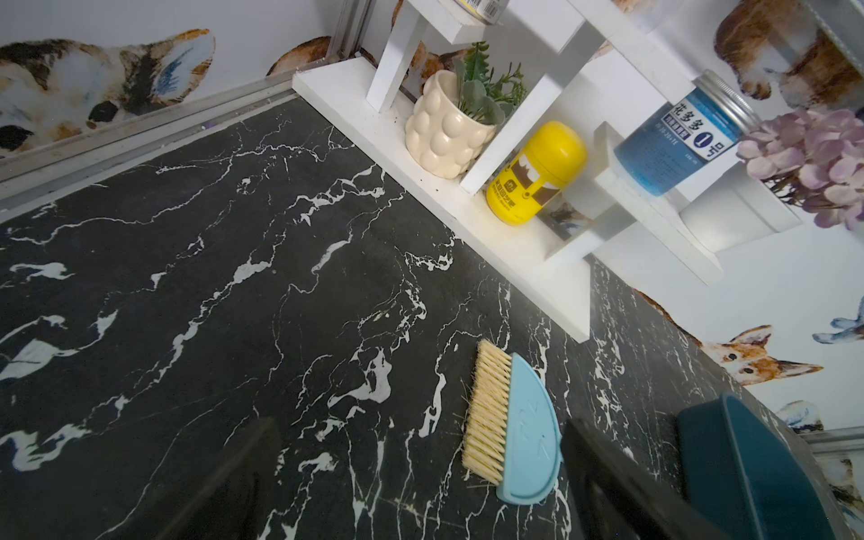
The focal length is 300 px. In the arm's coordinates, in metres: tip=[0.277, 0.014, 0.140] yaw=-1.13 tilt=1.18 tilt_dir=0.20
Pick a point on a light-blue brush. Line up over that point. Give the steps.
Light-blue brush: pixel (514, 430)
Going straight down, the gripper lands at: (314, 472)
Offset right in the picture: about 0.167 m
Offset up in the picture: about 0.035 m
Picture right, in the arm's axes = (cos(yaw), sin(yaw)) = (cos(-1.13), sin(-1.13)) = (0.427, -0.904)
Picture up, in the arm's axes = (-sin(yaw), cos(yaw)) = (0.904, 0.427)
Move = offset right * picture right + offset up * picture up = 0.167 * (0.427, -0.904) + 0.035 * (0.904, 0.427) = (0.103, -0.136) m
New position = tip + move = (0.277, 0.014) + (0.103, -0.136) = (0.380, -0.122) m
Length of the move = sqrt(0.103^2 + (-0.136)^2) = 0.171 m
Lined up already (within 0.02 m)? 0.171 >= 0.02, so no
